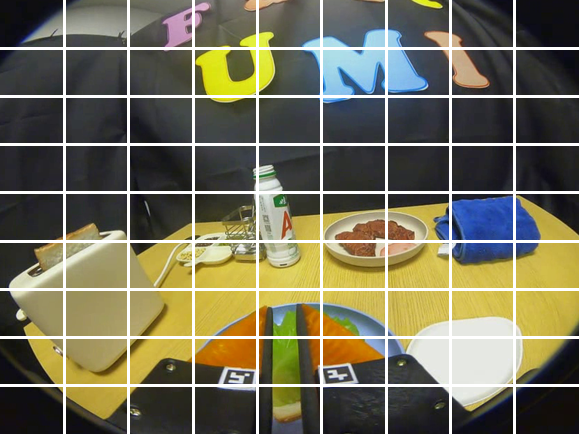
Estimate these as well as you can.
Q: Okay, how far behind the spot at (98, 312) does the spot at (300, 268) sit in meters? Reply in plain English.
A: It's 0.223 meters farther away.
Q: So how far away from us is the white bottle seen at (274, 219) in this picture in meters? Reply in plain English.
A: Approximately 0.386 meters.
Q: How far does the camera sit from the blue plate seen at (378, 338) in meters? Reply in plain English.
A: 0.183 meters from the camera.
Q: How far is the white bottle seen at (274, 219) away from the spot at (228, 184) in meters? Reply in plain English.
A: 0.483 meters
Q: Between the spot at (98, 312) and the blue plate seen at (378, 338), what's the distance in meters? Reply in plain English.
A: Around 0.317 meters, point to point.
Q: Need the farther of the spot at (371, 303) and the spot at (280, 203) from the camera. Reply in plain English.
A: The spot at (280, 203) sits farther back.
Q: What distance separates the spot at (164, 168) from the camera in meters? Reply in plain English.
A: Its depth is about 0.850 meters.
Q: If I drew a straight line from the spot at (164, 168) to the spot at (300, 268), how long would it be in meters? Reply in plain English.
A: They're about 0.788 meters apart.
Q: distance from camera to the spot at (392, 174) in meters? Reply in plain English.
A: The spot at (392, 174) sits about 0.647 meters away.
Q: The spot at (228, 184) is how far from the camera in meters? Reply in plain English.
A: 0.803 meters from the camera.
